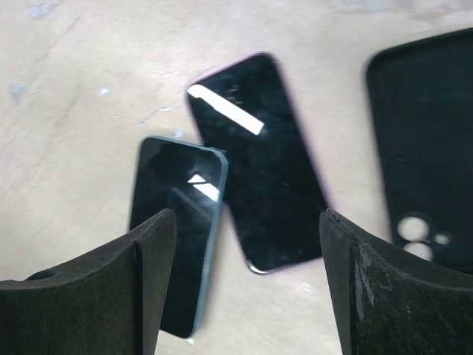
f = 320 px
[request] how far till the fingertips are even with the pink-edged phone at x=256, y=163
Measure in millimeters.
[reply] 68mm
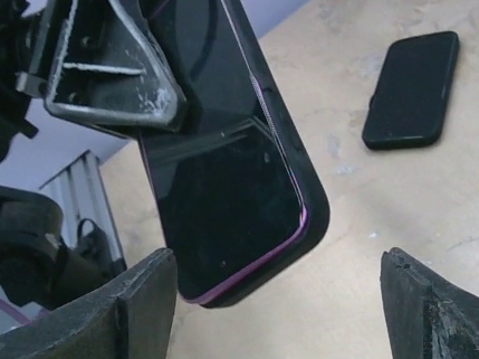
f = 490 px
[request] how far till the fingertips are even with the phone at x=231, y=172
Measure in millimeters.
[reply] 45mm
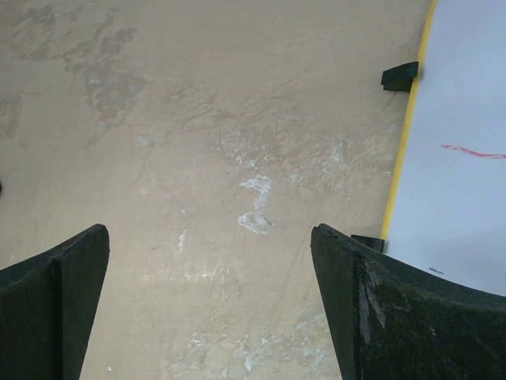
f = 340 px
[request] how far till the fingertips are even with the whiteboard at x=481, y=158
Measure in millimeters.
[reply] 69mm
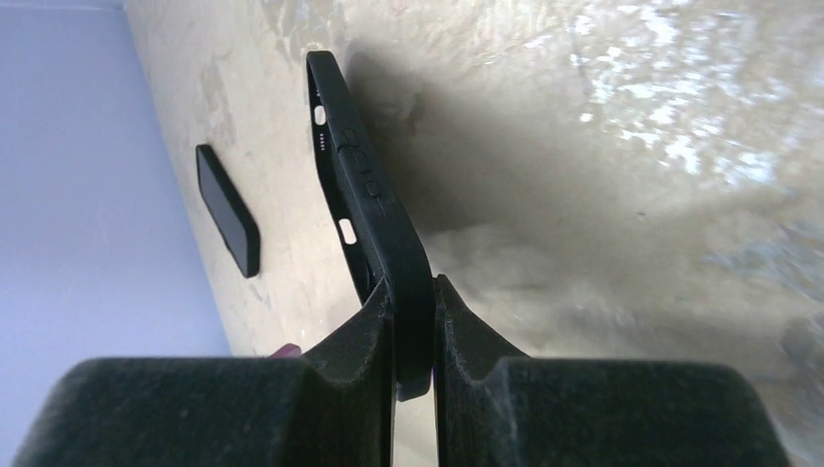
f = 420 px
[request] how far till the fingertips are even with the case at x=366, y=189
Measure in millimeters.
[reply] 7mm
